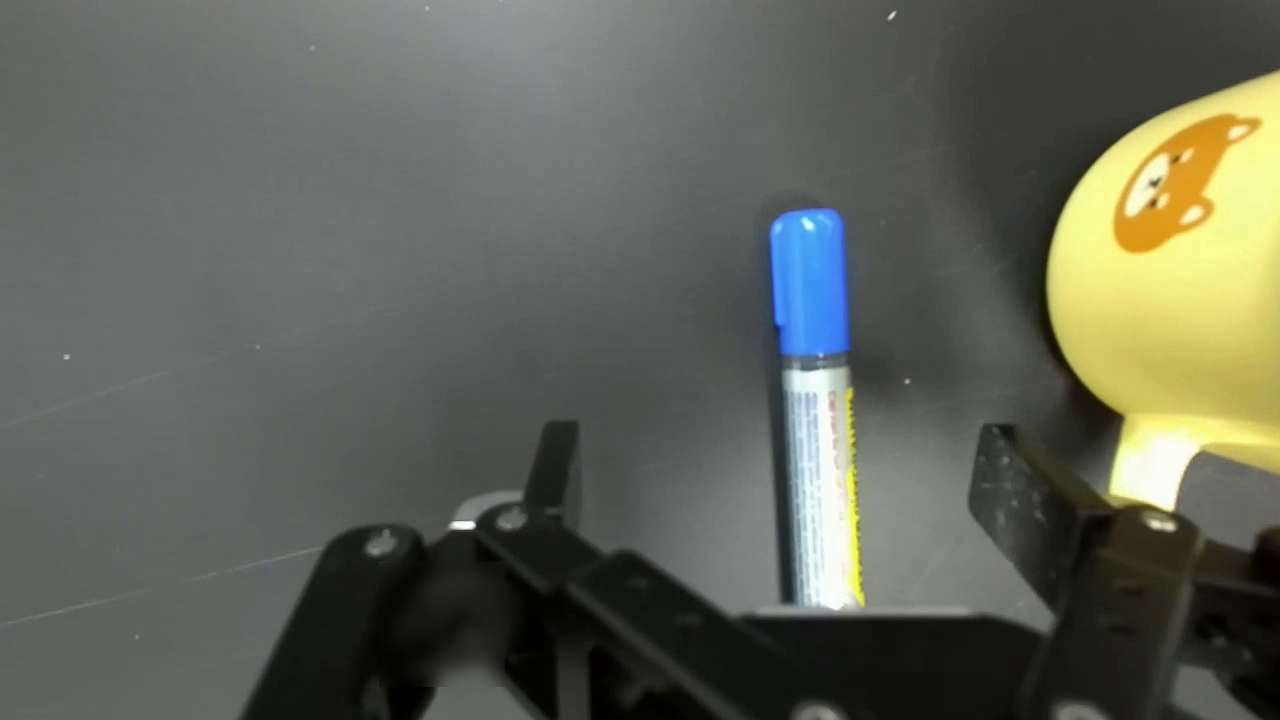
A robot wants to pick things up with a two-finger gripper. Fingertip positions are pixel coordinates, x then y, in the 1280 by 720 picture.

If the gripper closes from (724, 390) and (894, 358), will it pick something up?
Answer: Yes

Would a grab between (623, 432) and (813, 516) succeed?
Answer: No

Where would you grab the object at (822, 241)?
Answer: [[738, 412], [886, 400]]

